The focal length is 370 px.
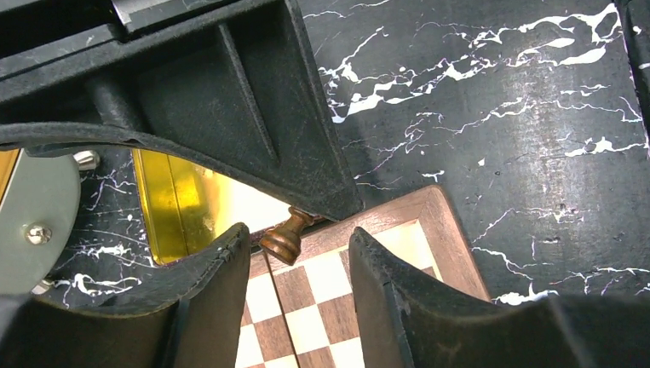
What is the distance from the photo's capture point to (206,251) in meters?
0.107

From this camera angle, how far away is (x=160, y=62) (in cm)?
11.1

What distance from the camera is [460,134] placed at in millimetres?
285

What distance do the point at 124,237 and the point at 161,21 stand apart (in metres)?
0.348

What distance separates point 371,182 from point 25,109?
0.783 ft

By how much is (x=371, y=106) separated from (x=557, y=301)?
28.7 centimetres

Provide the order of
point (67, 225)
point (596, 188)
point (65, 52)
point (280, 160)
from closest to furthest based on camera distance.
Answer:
point (65, 52), point (280, 160), point (596, 188), point (67, 225)

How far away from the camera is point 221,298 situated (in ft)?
0.314

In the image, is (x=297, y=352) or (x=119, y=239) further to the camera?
(x=119, y=239)

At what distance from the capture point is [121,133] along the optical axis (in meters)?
0.103

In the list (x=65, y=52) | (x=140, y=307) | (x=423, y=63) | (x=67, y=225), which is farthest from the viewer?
(x=67, y=225)

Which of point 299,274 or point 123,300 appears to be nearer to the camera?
point 123,300

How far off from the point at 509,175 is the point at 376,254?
0.202 metres

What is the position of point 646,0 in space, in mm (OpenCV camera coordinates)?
(213, -122, 258)

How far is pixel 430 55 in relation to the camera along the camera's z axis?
301 mm

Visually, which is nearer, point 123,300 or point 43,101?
point 123,300

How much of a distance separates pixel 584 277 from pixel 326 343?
179 millimetres

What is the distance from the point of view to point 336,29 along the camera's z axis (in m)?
0.332

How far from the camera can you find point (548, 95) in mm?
269

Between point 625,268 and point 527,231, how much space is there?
0.058 metres

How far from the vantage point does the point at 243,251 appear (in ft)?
0.426

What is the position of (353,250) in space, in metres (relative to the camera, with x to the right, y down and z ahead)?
(0.010, 0.024, 0.132)

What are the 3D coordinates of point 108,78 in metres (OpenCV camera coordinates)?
(-0.062, -0.030, 0.101)
